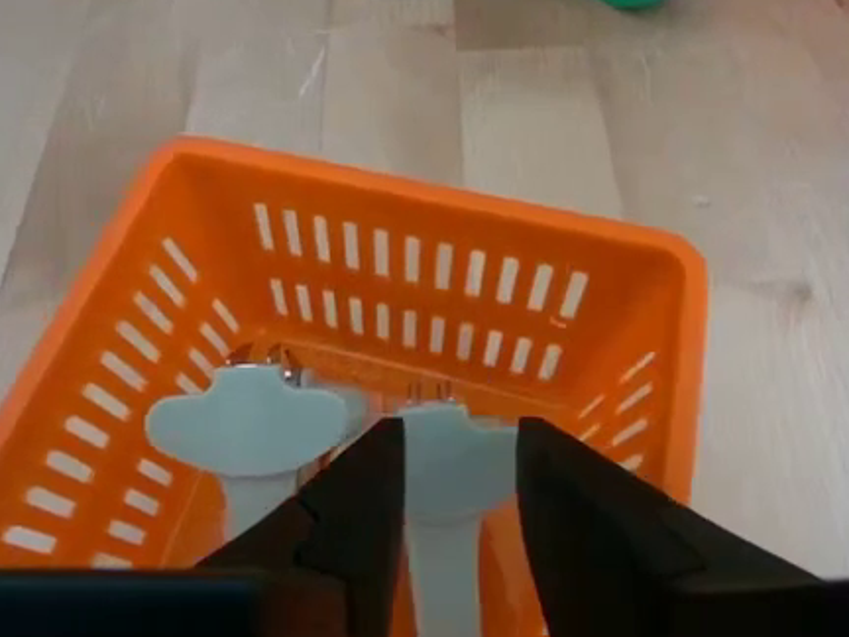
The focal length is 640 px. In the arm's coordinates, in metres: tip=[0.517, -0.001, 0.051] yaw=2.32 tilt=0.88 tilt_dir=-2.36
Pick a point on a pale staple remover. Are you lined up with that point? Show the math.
Pale staple remover: at (443, 490)
Where the gripper would land if lowered straight down: (457, 445)
Gap right in the image ~ -0.003 m
Gap up in the image ~ -0.006 m
Image right, in the arm's axes = (cos(yaw), sin(yaw)) = (cos(2.32), sin(2.32)) = (-0.681, 0.732)
Image up, in the arm's axes = (-sin(yaw), cos(yaw)) = (-0.732, -0.681)
Move = gap right * image right + gap up * image up = -0.003 * (-0.681, 0.732) + (-0.006) * (-0.732, -0.681) = (0.006, 0.002) m
Target = tip + move = (0.517, -0.001) + (0.006, 0.002) = (0.523, 0.001) m
Length of the move = sqrt(0.006**2 + 0.002**2) = 0.006 m
Lined up (within 0.02 m)? 0.006 < 0.02, so yes
